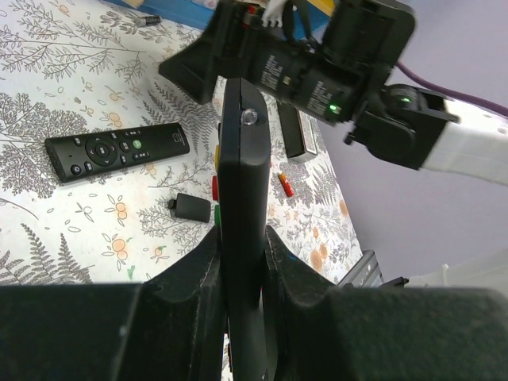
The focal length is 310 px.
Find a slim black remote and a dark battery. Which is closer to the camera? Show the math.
Slim black remote: at (78, 156), depth ~ 26.3 cm
Dark battery: at (298, 125), depth ~ 58.0 cm
Comparison: 26.3 < 58.0
Closer: slim black remote
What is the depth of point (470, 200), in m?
0.646
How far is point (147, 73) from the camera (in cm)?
37.1
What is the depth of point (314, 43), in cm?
30.1
